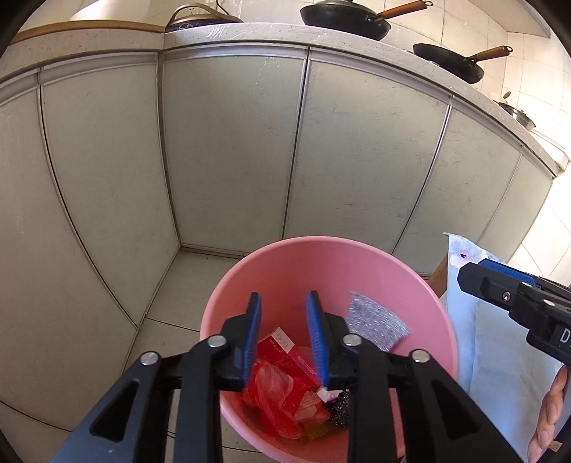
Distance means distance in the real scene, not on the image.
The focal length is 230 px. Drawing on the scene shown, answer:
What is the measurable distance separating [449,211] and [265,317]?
0.706 meters

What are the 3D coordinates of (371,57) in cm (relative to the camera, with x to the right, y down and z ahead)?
(19.9, -41.0, 38.5)

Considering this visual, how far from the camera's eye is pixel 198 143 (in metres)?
0.556

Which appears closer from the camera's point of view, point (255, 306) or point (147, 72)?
point (255, 306)

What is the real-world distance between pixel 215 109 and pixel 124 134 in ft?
0.769

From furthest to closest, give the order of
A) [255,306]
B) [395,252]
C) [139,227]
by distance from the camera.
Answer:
1. [395,252]
2. [139,227]
3. [255,306]

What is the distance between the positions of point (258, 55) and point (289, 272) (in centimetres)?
49.1

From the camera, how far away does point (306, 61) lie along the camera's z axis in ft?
1.366

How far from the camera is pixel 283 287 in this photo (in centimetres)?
25.3

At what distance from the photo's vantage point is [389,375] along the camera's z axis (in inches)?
2.37

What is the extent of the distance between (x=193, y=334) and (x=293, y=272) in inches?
19.27

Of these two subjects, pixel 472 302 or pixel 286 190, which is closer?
pixel 472 302

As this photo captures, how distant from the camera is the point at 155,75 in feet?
1.338

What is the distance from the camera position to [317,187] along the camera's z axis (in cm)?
62.2

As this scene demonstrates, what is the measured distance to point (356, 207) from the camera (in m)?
0.652

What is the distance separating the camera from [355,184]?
0.606m

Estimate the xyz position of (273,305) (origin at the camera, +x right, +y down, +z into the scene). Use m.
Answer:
(-0.014, 0.087, 0.258)

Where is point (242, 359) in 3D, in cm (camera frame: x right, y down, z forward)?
(-1.5, 4.4, 6.8)

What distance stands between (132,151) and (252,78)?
1.092 feet

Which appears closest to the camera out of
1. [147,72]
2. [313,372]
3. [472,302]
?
[472,302]

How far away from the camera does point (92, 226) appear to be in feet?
1.080

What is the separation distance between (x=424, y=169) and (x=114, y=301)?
89.1 cm
